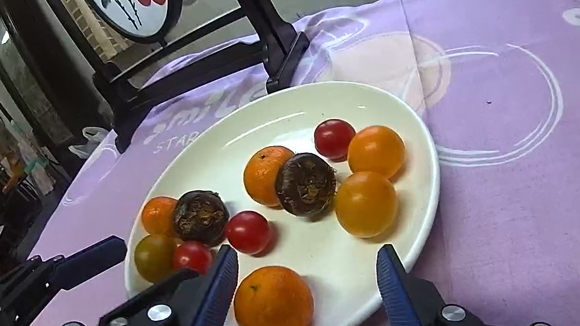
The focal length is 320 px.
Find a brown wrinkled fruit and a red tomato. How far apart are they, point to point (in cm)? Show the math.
Brown wrinkled fruit: pixel (305, 181), depth: about 20.5 cm
Red tomato: pixel (247, 228), depth: about 20.5 cm
Difference in the image plane: about 4.9 cm
Depth difference = 20.5 - 20.5 = 0.0 cm
Straight-line distance = sqrt(difference in the image plane^2 + depth difference^2) = sqrt(4.9^2 + 0.0^2) = 4.9 cm
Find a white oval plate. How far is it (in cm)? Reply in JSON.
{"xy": [336, 263], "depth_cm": 19.0}
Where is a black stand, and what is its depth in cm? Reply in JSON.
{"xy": [279, 46], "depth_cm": 39.2}
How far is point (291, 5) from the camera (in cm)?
96.1
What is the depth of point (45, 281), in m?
0.13
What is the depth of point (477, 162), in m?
0.19
